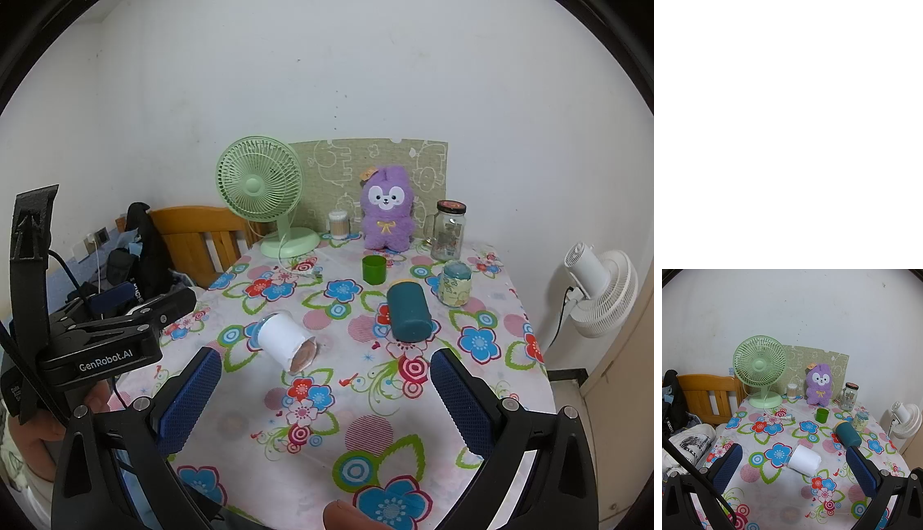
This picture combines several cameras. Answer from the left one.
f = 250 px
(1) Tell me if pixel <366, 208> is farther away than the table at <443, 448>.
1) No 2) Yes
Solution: 2
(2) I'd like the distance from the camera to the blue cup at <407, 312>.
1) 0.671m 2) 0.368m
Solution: 2
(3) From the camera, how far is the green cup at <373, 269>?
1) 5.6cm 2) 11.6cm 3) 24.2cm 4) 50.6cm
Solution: 4
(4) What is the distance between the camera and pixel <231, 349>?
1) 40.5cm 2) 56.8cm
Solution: 1
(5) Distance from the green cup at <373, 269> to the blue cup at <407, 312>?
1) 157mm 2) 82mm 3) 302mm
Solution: 1
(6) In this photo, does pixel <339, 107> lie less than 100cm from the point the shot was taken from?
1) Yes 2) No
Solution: 1
